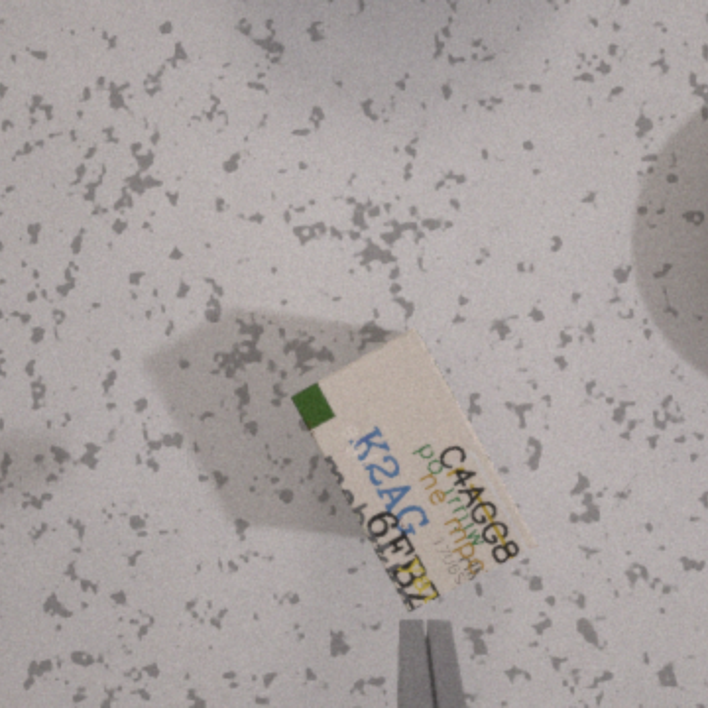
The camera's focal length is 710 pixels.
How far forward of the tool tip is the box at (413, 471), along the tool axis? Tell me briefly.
7.0cm from the fingertips.

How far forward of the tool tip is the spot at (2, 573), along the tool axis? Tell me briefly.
14.1cm from the fingertips.

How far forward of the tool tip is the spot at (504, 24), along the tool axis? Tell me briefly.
16.9cm from the fingertips.

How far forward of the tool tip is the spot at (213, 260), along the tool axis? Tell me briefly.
16.0cm from the fingertips.

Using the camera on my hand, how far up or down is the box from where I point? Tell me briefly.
Just 0.8cm up.

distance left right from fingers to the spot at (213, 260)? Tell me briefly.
Approximately 7.0cm left.

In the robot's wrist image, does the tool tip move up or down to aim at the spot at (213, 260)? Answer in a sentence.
I'd say up.

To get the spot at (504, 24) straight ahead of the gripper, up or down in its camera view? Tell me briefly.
Needs to go up.

